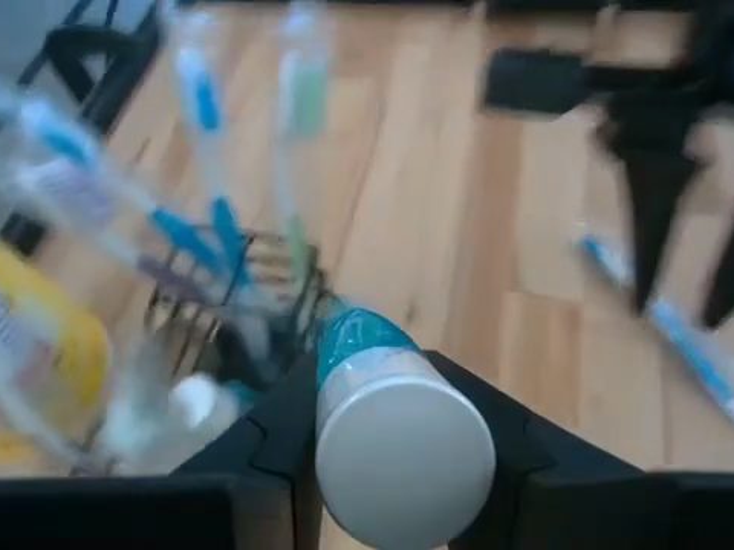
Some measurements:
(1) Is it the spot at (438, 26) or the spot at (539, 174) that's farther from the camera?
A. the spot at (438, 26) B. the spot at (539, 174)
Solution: A
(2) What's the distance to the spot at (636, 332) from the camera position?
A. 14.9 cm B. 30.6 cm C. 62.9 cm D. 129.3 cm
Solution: B
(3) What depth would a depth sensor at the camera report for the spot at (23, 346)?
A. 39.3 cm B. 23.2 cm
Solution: B
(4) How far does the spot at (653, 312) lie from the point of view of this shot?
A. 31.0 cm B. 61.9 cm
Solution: A
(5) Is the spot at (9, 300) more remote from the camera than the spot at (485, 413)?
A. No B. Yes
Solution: B
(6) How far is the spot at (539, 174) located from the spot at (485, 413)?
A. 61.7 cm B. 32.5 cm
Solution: B
